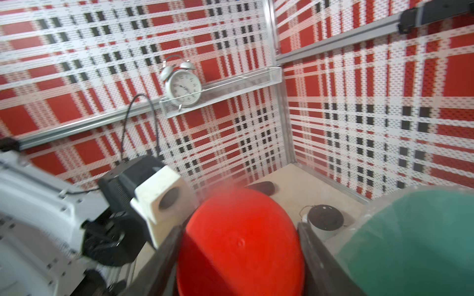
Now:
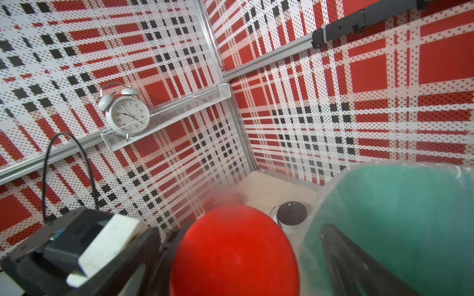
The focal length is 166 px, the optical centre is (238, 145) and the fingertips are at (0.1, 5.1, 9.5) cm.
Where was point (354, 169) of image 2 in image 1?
[423, 190]
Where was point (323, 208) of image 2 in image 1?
[370, 223]
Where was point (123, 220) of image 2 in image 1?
[169, 172]
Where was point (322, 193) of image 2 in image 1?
[372, 207]
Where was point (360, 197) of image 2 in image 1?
[424, 225]
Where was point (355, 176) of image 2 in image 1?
[422, 199]
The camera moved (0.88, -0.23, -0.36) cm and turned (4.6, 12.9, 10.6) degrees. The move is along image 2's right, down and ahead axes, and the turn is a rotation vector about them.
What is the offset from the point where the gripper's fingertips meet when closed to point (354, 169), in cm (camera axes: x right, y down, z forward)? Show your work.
Same point in image 1: (423, 190)
Lens distortion: small
Without the rotation = (423, 190) rotated by (-4.6, -12.9, -10.6) degrees = (362, 169)
Disparity in x = 362 - 354 = 8 px, too small to triangulate
Depth by eye ≈ 24.8 cm
Right of the camera ≈ 17.3 cm
Down from the camera ≈ 3.3 cm
Offset = (right, down, depth) - fingertips = (17.3, 3.3, 24.8) - (0.1, 5.1, 9.5) = (17.2, -1.8, 15.3) cm
Between the fingers? no
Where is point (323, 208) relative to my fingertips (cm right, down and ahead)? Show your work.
Same point in image 1: (370, 223)
Lens distortion: small
Without the rotation = (370, 223) rotated by (-4.6, -12.9, -10.6) degrees = (332, 207)
Disparity in x = 332 - 323 = 9 px, too small to triangulate
Depth by eye ≈ 21.2 cm
Right of the camera ≈ 10.8 cm
Down from the camera ≈ 7.4 cm
Offset = (right, down, depth) - fingertips = (10.8, 7.4, 21.2) - (0.1, 5.1, 9.5) = (10.7, 2.3, 11.7) cm
Between the fingers? no
